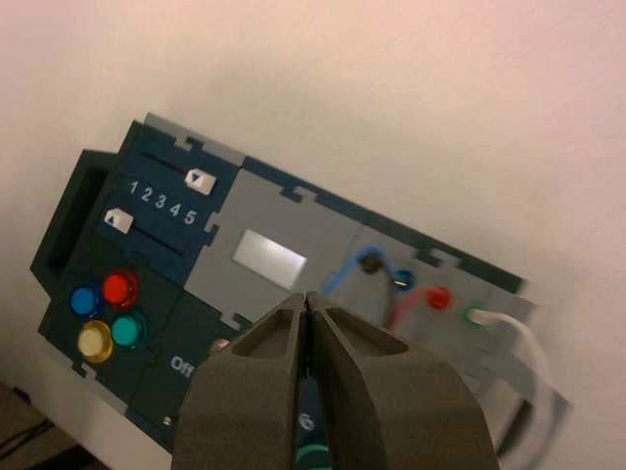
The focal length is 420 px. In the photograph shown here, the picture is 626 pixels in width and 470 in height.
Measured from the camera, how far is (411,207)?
1.156ft

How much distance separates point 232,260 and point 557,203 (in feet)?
0.809

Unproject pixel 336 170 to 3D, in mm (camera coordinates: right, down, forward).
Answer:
(20, -57, 372)

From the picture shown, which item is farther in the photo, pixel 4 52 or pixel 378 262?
pixel 4 52

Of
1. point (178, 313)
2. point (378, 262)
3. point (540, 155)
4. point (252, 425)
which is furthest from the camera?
point (540, 155)

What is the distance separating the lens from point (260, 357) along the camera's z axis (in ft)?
0.290

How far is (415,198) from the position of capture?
0.352 m

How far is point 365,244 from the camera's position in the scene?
0.893 ft

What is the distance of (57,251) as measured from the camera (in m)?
0.345

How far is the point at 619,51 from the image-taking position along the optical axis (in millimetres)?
326

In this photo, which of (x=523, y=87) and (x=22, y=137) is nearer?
(x=523, y=87)

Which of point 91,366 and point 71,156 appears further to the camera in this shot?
point 71,156

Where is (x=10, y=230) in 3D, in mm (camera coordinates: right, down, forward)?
(-361, -5, 467)

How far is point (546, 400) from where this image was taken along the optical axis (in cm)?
31.2

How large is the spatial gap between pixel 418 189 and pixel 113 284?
10.04 inches

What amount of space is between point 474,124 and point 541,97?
0.052m

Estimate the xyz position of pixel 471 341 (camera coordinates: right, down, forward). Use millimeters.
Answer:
(92, 62, 250)

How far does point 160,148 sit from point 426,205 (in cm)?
22.0

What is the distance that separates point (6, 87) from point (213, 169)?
0.393 meters

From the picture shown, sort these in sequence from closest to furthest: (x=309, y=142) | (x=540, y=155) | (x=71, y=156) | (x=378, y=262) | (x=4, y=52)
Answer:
(x=378, y=262) < (x=540, y=155) < (x=309, y=142) < (x=71, y=156) < (x=4, y=52)

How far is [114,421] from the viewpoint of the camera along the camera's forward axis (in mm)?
402

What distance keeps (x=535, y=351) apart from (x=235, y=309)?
0.718 ft

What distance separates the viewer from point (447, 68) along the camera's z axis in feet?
1.173
